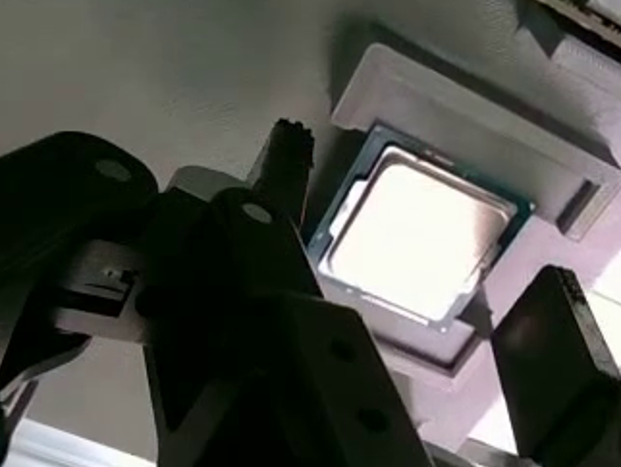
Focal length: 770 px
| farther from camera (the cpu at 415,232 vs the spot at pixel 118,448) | spot at pixel 118,448 |
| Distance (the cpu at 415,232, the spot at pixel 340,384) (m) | 0.078 |
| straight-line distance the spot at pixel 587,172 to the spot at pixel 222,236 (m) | 0.080 |
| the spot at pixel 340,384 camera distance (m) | 0.081 |
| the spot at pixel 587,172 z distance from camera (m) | 0.148 |
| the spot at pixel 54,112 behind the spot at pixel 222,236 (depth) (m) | 0.056 |
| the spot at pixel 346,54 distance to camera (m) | 0.152 |
